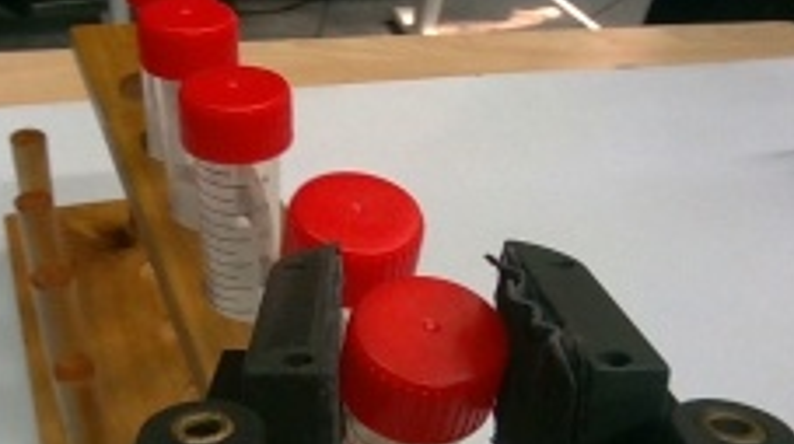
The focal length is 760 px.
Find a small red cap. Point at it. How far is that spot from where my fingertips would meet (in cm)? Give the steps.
Where the fingertips would meet: at (414, 335), depth: about 11.4 cm
Small red cap: at (232, 99), depth: about 13.4 cm
Forward = object depth - fingertip depth = 13.4 - 11.4 = 2.0 cm
Right of the fingertips: about -3.0 cm
Down from the fingertips: about -4.0 cm
Total distance = sqrt(forward^2 + right^2 + down^2) = sqrt(2.0^2 + (-3.0)^2 + (-4.0)^2) = 5.4 cm
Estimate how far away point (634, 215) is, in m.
0.367
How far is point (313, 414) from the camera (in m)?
0.072
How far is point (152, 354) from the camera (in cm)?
23.9
